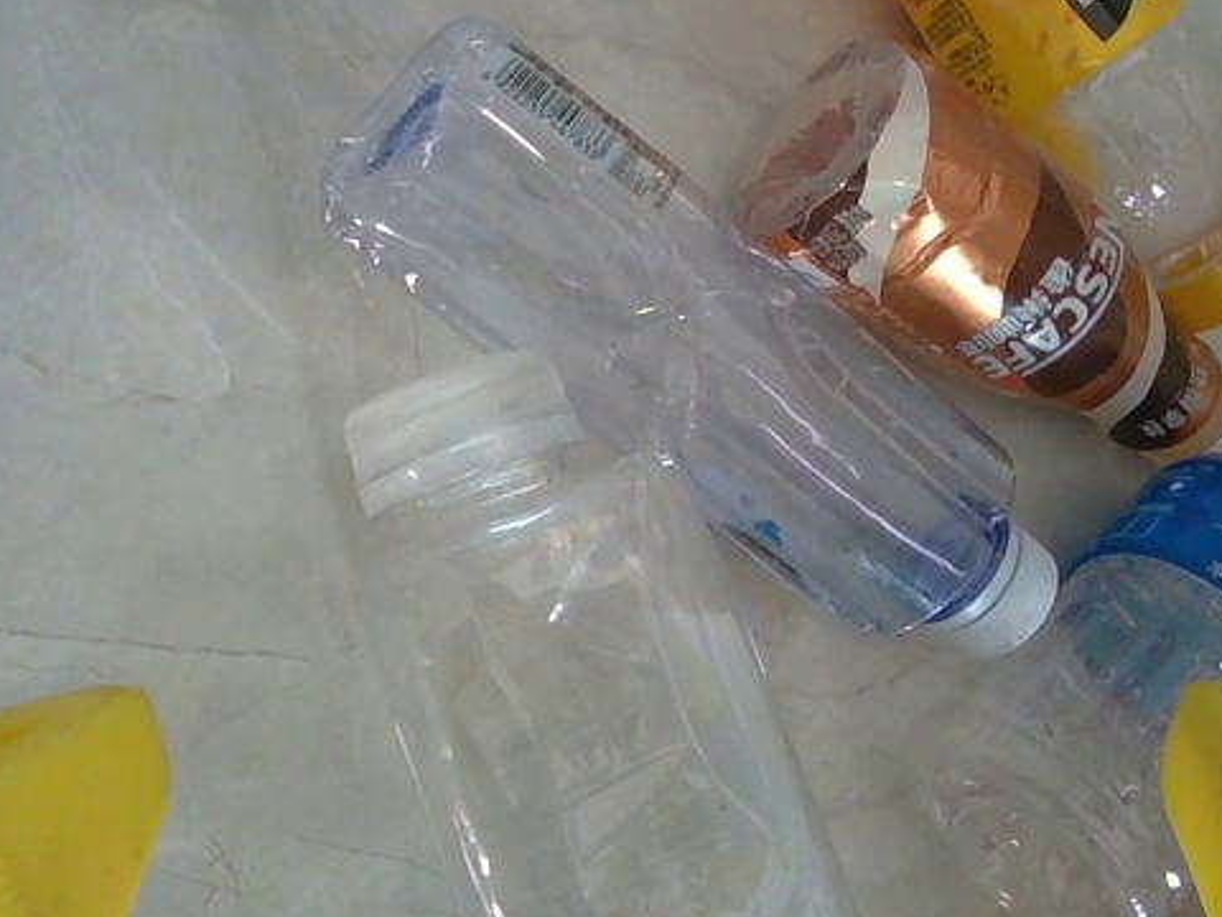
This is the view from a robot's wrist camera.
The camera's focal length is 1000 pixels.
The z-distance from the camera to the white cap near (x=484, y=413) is 16.8cm.
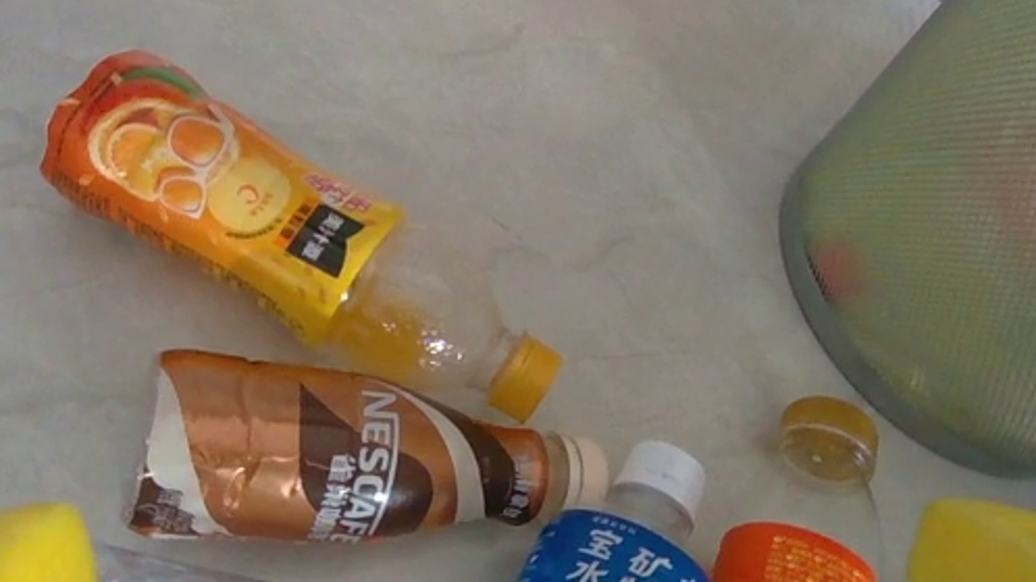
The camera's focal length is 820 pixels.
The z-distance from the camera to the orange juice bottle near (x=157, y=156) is 28.6cm.
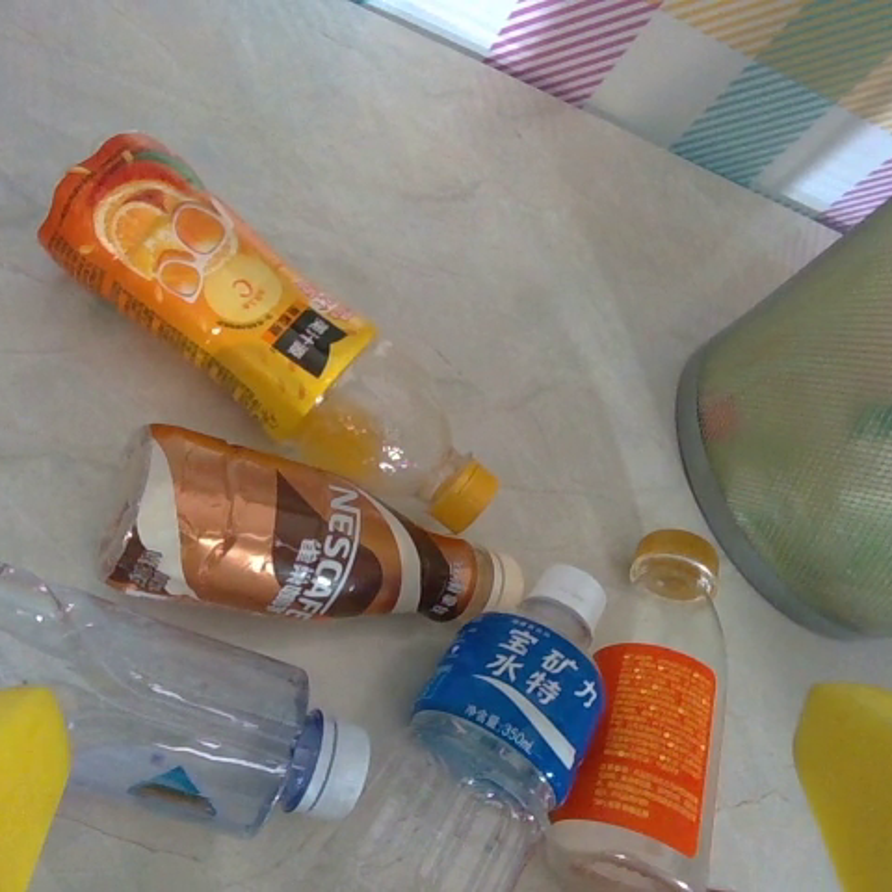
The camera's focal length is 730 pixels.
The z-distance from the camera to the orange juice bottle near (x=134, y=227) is 26.5cm.
